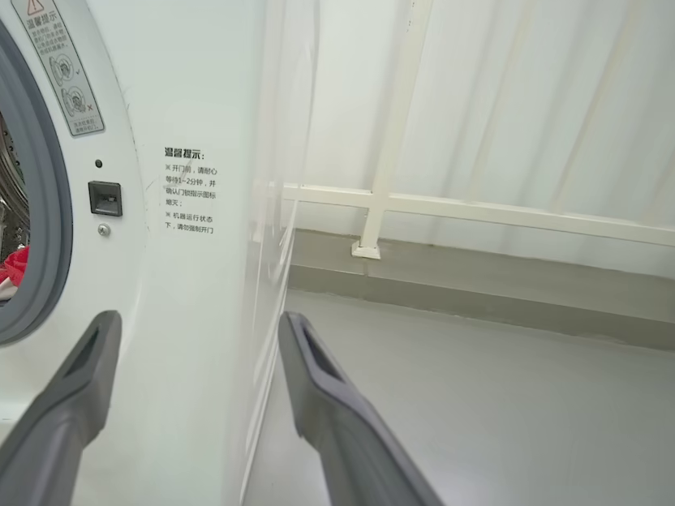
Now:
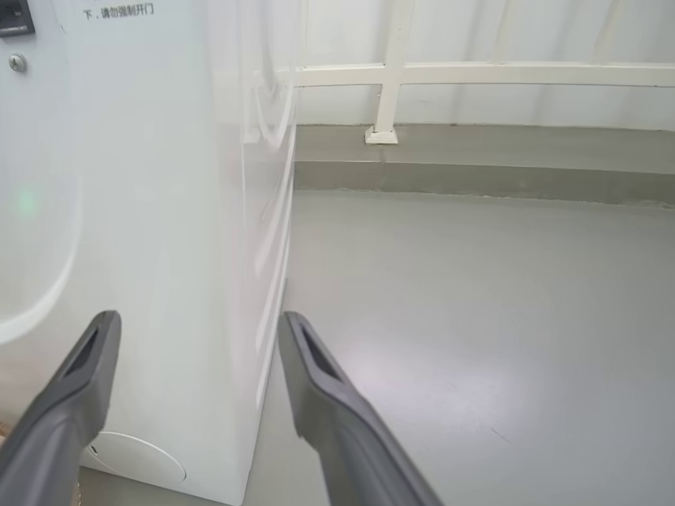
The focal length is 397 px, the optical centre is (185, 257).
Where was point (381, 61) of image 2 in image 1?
[369, 189]
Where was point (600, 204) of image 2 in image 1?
[560, 334]
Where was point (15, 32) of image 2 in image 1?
[107, 212]
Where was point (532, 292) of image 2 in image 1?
[495, 413]
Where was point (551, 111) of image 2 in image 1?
[517, 245]
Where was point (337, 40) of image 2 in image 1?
[332, 167]
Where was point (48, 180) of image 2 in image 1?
[105, 304]
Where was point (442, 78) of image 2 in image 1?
[421, 209]
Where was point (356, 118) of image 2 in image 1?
[345, 230]
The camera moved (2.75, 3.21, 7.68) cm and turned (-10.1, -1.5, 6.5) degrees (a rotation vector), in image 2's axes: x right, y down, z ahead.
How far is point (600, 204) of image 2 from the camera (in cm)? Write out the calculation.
Same point in image 1: (560, 334)
Lens distortion: too large to triangulate
Estimated depth ≈ 73.0 cm
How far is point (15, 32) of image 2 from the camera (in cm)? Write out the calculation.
Same point in image 1: (107, 212)
Lens distortion: small
With the camera's turn undone = (107, 212) rotated by (10.1, 1.5, -6.5) degrees = (106, 148)
Shift in y = 148 - 32 = 116 px
Pixels from centre = 148 - 257 = -109 px
Depth = (focal length * move down - pixels from centre * move ahead) / shift = (397 * 3.21 - (-109) * 7.68) / 116 = (1274.37 - (-837.12)) / 116 = 2111.49 / 116 = 18.2 cm
